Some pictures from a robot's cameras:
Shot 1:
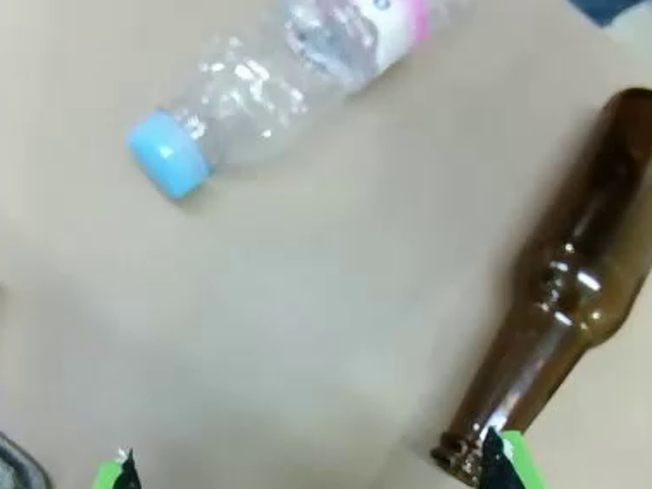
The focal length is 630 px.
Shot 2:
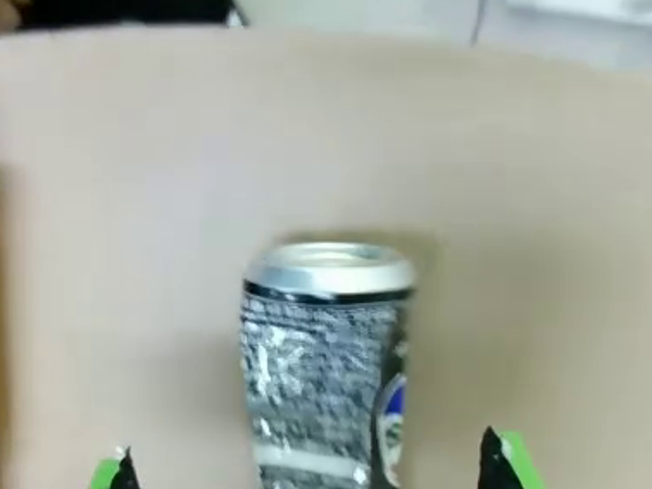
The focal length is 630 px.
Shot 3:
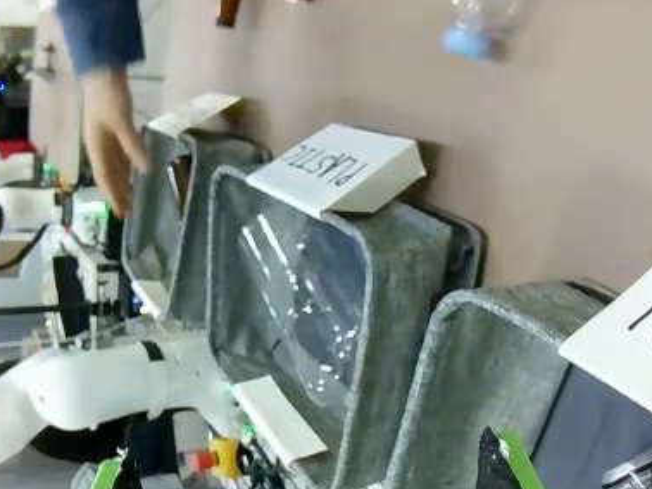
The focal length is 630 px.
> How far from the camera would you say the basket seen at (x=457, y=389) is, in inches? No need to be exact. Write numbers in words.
fourteen inches
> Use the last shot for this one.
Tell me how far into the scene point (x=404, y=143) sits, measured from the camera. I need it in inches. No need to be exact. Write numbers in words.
eighteen inches
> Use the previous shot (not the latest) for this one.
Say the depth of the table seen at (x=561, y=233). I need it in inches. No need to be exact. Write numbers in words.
eight inches
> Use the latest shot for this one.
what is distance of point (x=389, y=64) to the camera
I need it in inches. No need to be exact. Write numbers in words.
twenty inches
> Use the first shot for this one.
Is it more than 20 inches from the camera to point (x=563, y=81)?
no
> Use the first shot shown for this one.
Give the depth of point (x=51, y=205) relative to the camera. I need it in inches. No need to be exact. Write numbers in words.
nine inches
